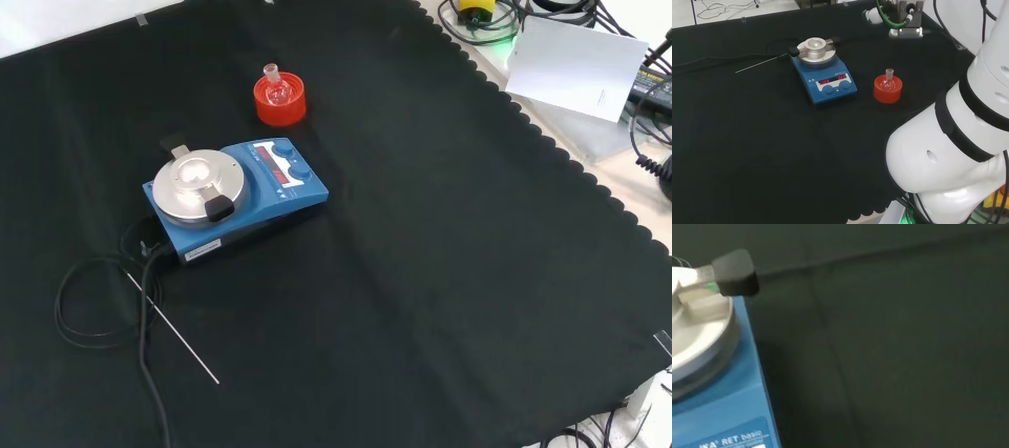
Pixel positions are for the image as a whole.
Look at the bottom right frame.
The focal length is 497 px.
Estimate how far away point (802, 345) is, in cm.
48.5
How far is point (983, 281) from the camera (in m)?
0.534
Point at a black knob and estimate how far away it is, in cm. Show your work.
Position in the image: (735, 271)
Endpoints: (716, 282), (754, 268)
Apparent size = √((754 − 716)² + (282 − 268)²) = 40 px
Actual size ≈ 3.0 cm
Distance from the camera = focal length × actual size / apparent size = 497 × 3.0 / 40 = 37.3 cm
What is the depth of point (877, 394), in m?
0.431
